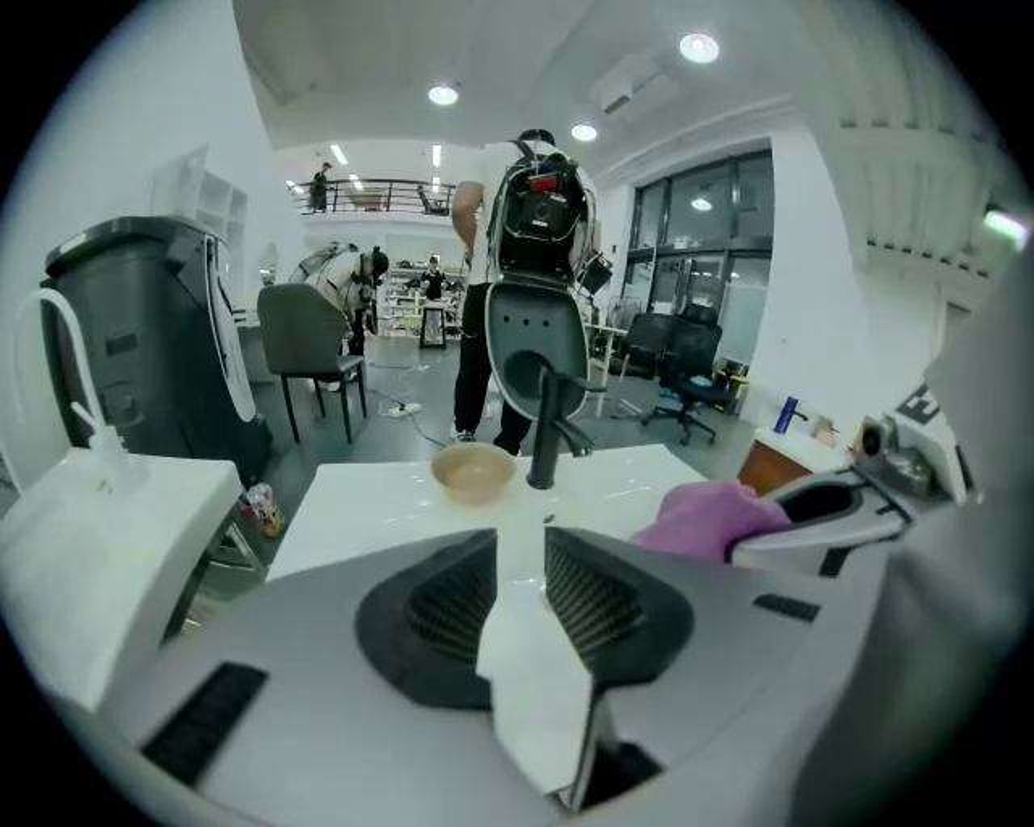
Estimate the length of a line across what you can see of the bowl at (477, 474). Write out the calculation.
True size ≈ 10.3 cm
Opposite edges: (441, 452), (504, 491)
Size in pixels = √((504 − 441)² + (491 − 452)²) = 74 px
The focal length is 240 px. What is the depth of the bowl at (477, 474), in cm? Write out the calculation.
Distance from the camera = focal length × true size / size in pixels = 240 × 10.3 / 74 = 33.4 cm
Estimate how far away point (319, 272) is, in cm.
129.1
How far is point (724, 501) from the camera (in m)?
0.111
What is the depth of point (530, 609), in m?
0.199
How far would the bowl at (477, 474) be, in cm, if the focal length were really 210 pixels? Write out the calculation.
Distance from the camera = focal length × true size / size in pixels = 210 × 10.3 / 74 = 29.2 cm
